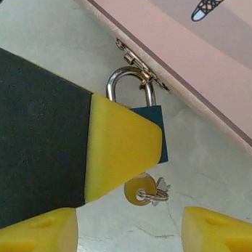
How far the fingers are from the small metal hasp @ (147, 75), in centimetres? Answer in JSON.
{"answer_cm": 5.7}
